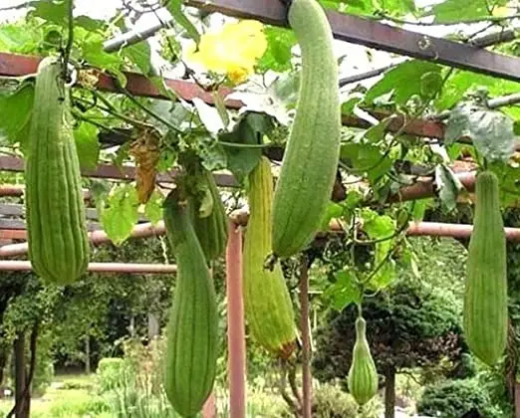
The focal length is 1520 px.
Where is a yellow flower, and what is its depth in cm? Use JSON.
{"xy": [231, 50], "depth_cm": 205.3}
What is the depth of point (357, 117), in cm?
259.7
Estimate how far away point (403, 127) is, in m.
2.551
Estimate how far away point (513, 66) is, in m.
2.294
